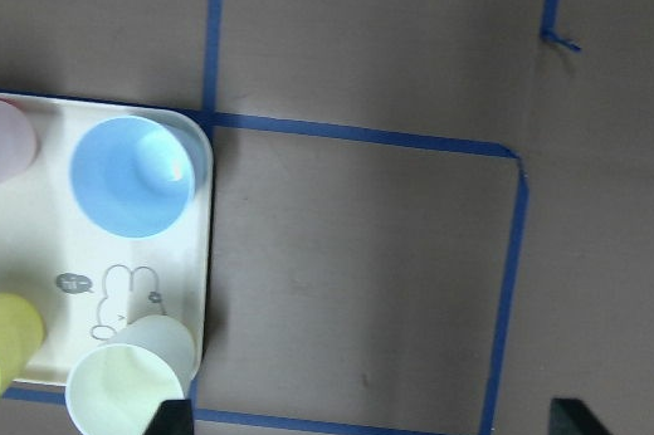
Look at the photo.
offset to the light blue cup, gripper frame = 15.9 centimetres left, 5.8 centimetres up, 27.2 centimetres forward
